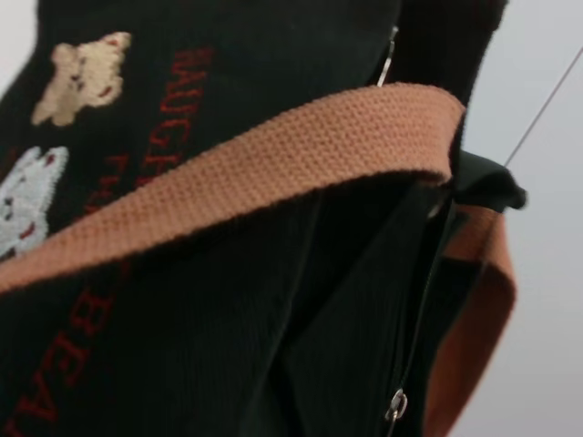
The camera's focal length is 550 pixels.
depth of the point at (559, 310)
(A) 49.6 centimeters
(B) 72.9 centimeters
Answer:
(A) 49.6 centimeters
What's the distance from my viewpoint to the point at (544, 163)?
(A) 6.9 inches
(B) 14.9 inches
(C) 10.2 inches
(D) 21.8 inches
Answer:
(D) 21.8 inches
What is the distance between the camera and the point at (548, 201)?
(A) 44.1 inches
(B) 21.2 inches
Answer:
(B) 21.2 inches
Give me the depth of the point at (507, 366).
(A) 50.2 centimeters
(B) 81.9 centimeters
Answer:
(A) 50.2 centimeters
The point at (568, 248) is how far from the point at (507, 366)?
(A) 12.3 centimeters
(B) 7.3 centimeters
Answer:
(A) 12.3 centimeters
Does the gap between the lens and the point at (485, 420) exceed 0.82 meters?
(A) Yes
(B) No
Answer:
(B) No
